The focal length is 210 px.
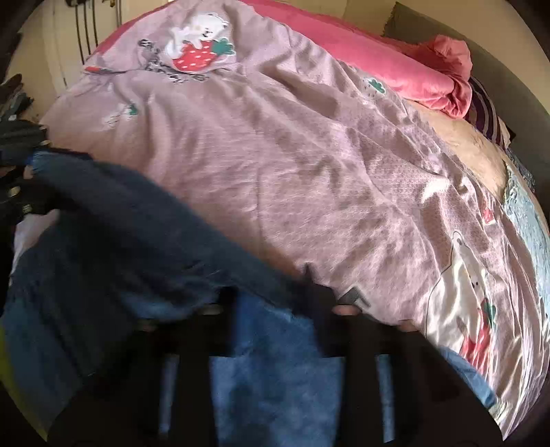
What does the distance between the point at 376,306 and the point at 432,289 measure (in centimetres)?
6.2

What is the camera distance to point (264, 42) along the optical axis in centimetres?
27.2

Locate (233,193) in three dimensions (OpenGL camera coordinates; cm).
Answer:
(-3.0, 2.0, -15.6)

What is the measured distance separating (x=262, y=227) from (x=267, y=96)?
179mm

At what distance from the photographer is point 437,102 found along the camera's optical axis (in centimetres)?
45.9

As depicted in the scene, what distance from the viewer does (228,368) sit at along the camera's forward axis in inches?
3.49

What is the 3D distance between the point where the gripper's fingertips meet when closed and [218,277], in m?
0.039

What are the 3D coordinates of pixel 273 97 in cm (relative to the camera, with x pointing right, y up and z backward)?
(-0.1, 14.9, -22.9)

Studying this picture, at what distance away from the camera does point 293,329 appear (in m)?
0.105

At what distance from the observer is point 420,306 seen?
0.407 feet

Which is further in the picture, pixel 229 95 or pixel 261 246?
pixel 229 95

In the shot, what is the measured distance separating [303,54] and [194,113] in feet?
0.764

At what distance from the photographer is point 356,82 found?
0.291 m

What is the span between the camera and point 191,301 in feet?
0.332

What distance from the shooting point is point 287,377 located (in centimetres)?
9.1

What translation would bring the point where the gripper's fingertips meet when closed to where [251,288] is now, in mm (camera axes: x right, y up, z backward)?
(-13, 1, 25)

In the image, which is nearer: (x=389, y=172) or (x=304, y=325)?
(x=304, y=325)

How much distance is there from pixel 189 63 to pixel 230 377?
16.23 inches

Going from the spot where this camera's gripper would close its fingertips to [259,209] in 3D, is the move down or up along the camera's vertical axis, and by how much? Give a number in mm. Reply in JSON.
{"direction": "up", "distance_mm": 44}

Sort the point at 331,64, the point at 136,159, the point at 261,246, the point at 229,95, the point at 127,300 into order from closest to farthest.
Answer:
the point at 127,300 → the point at 261,246 → the point at 136,159 → the point at 229,95 → the point at 331,64

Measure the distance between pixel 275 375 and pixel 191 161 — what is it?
17.0cm

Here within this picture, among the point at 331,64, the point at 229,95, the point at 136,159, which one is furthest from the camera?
the point at 331,64

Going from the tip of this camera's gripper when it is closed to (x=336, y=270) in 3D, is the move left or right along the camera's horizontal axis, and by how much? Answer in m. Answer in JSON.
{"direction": "right", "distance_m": 0.040}

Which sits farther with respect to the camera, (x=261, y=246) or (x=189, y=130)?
(x=189, y=130)

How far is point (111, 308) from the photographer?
87 mm

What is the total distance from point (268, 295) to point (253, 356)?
3.6cm

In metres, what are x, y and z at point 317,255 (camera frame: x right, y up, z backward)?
(0.029, -0.024, -0.138)
